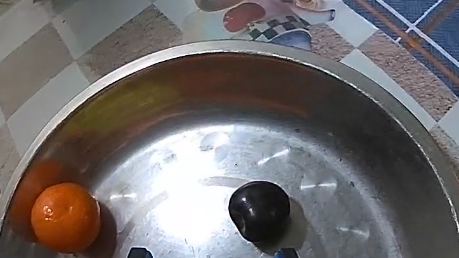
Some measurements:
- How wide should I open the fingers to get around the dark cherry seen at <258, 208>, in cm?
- 2.7 cm
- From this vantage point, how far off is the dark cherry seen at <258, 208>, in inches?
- 6.4 in
